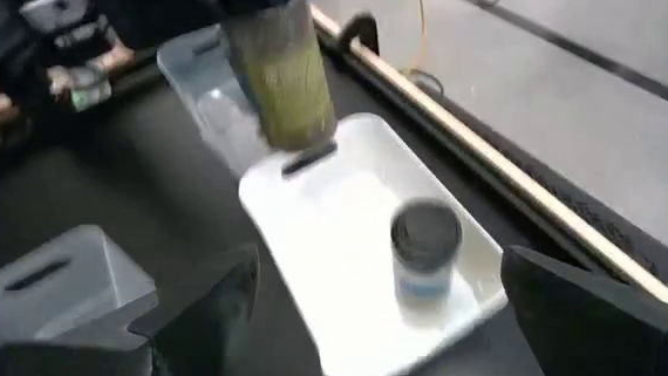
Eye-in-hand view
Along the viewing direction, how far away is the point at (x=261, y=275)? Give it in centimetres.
36.3 cm
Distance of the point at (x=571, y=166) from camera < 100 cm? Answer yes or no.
no
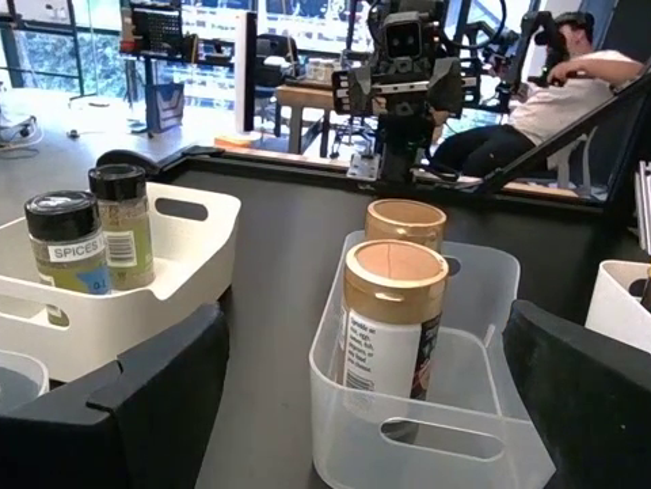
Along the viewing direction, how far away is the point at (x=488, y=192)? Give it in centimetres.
72.5 cm
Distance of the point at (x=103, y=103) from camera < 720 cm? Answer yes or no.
yes
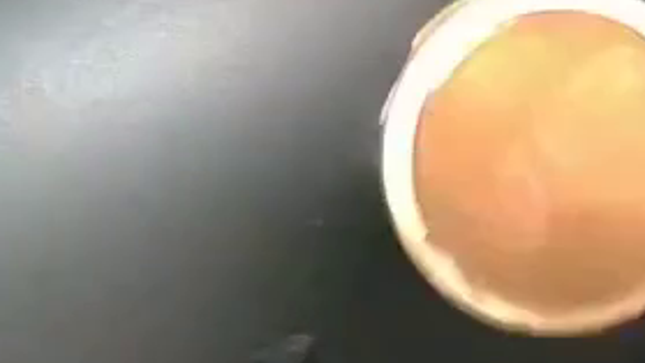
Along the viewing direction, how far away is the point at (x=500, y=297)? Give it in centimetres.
12.1 cm
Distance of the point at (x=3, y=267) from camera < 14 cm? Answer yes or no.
no
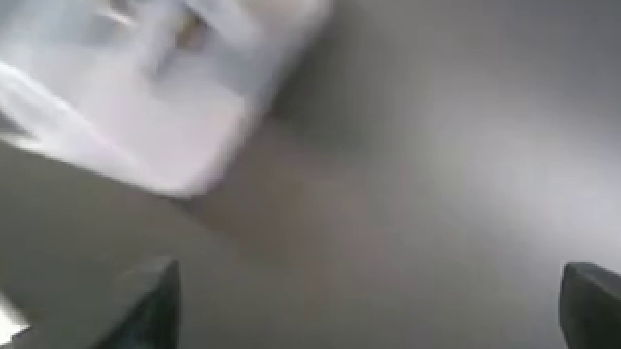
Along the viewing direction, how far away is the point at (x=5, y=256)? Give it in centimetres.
32.9 cm
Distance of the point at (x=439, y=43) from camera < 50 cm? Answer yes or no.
yes
